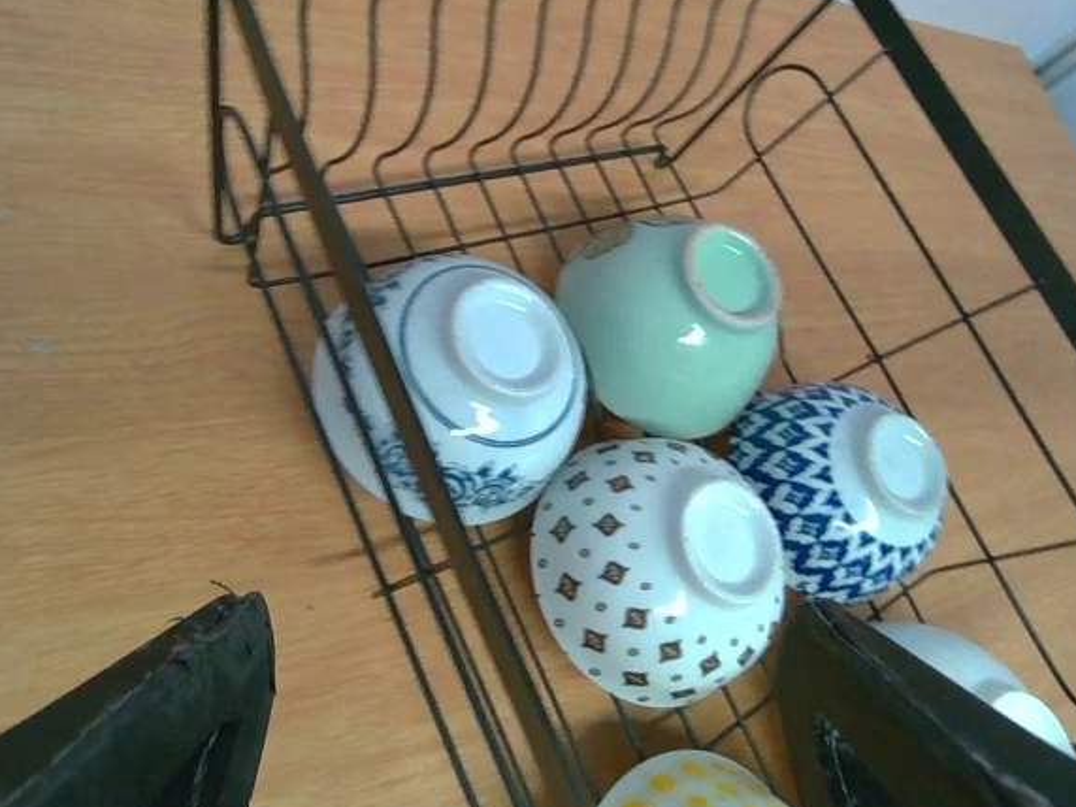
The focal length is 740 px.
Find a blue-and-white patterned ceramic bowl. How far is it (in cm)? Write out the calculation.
Pixel: (850, 477)
Edge pixels: (804, 388), (894, 583)
Span in pixels = √((894 − 804)² + (583 − 388)²) = 215 px
Actual span ≈ 10.0 cm
Distance = focal length × actual span / span in pixels = 740 × 10.0 / 215 = 34.4 cm
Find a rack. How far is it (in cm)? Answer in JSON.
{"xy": [519, 155], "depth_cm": 41.7}
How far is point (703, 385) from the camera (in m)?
0.336
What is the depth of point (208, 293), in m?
0.317
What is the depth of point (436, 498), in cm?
16.6
